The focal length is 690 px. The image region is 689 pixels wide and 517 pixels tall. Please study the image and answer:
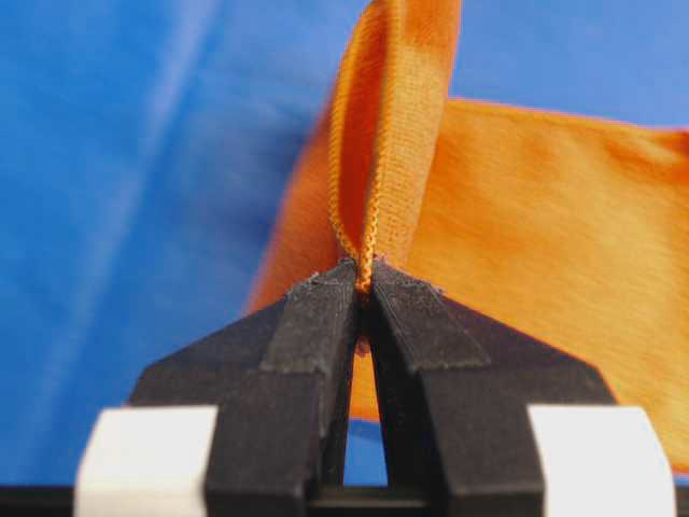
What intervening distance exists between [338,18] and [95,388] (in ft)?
0.684

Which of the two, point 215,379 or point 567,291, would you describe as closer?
point 215,379

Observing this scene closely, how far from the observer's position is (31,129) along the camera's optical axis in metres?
0.317

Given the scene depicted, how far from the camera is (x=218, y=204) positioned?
299 millimetres

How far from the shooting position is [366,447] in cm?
25.6

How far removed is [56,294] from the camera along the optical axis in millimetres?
282

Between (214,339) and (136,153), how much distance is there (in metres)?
0.226

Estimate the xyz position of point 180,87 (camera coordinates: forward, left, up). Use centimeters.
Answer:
(32.5, 7.2, 7.9)

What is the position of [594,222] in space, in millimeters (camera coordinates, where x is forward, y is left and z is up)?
(286, -110, 13)

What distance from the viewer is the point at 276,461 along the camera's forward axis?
76 mm

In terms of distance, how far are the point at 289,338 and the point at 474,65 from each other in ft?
0.843

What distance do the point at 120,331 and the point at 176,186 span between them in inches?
2.70

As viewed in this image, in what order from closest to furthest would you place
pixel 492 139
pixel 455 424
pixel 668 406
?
pixel 455 424 → pixel 668 406 → pixel 492 139

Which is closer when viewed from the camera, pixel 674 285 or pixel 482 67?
pixel 674 285

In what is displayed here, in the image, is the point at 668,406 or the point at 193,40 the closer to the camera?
the point at 668,406

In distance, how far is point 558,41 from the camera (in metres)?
0.333

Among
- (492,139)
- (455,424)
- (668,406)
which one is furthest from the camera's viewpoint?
(492,139)

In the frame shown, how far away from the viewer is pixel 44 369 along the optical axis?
0.882 feet

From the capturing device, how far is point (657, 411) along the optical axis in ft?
0.836

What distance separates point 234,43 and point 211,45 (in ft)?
0.037

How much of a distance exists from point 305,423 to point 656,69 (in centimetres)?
30.7

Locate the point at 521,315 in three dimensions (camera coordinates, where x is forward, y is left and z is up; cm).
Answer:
(27.0, -7.5, -2.4)

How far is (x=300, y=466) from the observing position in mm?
77
